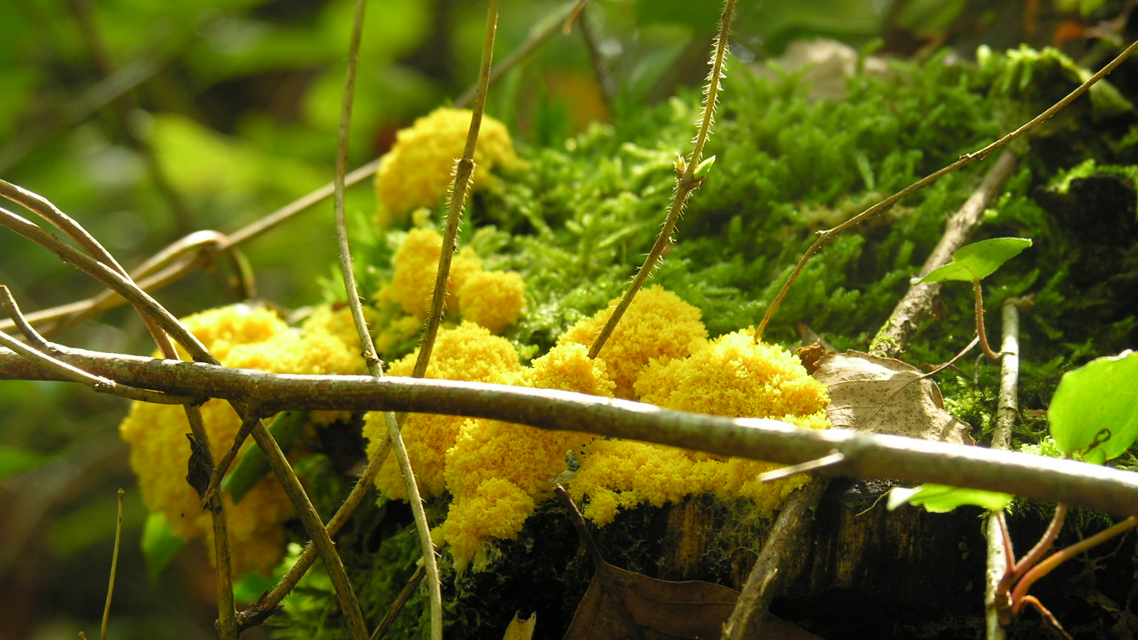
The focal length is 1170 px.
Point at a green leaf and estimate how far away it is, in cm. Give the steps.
Location: (946, 498)
Opposite edges: (888, 495), (1011, 499)
Span in pixels = √((1011 - 888)² + (499 - 495)²) = 123 px
Physical span ≈ 1.6 cm
Depth = focal length × physical span / span in pixels = 1170 × 1.6 / 123 = 15.2 cm
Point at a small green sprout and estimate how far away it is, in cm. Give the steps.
Location: (978, 272)
Opposite edges: (984, 356), (988, 240)
Span in pixels = √((988 - 984)² + (356 - 240)²) = 116 px
Physical span ≈ 1.8 cm
Depth = focal length × physical span / span in pixels = 1170 × 1.8 / 116 = 18.2 cm
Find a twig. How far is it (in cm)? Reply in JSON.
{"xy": [993, 590], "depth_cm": 16.5}
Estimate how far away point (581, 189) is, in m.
0.275
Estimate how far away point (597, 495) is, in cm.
18.9
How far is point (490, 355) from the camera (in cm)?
21.4
